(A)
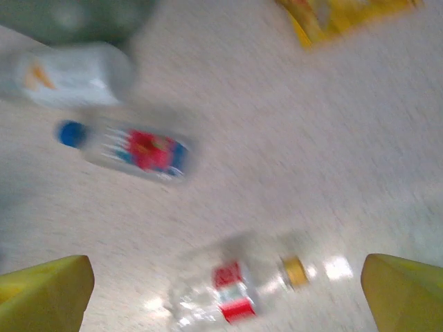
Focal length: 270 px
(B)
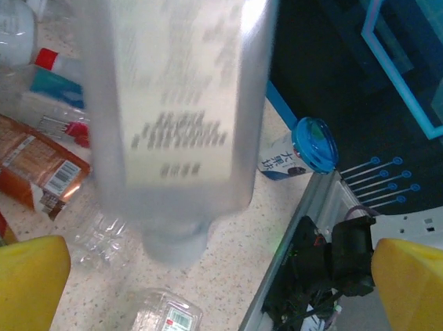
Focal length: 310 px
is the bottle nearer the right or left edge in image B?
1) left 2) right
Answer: 1
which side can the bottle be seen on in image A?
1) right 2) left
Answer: 2
